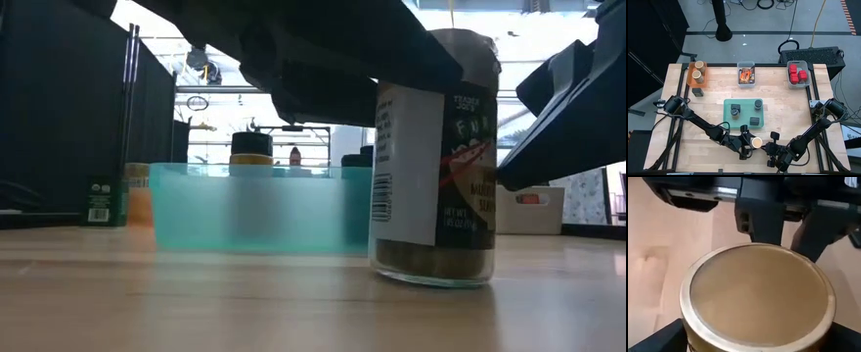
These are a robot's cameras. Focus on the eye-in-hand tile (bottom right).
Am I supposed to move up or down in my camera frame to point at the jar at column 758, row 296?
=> up
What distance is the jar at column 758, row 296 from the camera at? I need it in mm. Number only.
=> 87
